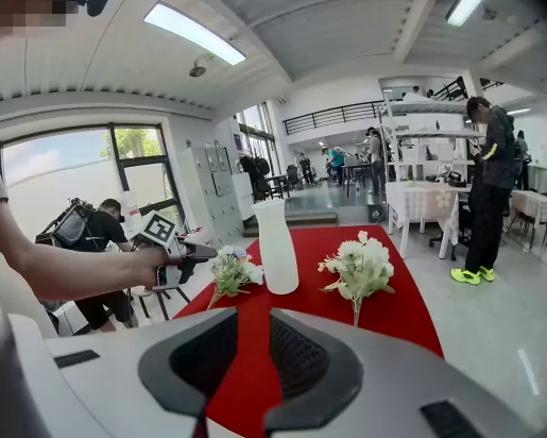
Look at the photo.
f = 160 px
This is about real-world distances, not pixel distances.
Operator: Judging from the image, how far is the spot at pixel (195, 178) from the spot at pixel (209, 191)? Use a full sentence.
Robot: The real-world distance between the spot at pixel (195, 178) and the spot at pixel (209, 191) is approximately 1.1 ft.
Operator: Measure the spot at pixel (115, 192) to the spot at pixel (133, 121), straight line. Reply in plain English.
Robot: Straight-line distance, the spot at pixel (115, 192) to the spot at pixel (133, 121): 4.1 ft.
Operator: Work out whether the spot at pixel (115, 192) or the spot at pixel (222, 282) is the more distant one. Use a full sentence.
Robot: Between the spot at pixel (115, 192) and the spot at pixel (222, 282), the one lying at greater depth is the spot at pixel (115, 192).
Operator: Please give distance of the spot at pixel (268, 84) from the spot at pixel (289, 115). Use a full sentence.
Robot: The spot at pixel (268, 84) and the spot at pixel (289, 115) are 11.9 ft apart.
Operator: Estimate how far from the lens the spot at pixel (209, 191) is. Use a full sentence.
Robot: The spot at pixel (209, 191) is at a depth of 8.6 ft.
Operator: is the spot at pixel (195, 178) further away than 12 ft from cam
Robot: No
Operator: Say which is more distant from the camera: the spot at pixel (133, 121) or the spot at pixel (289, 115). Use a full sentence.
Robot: Of the spot at pixel (133, 121) and the spot at pixel (289, 115), the camera is farther from the spot at pixel (289, 115).
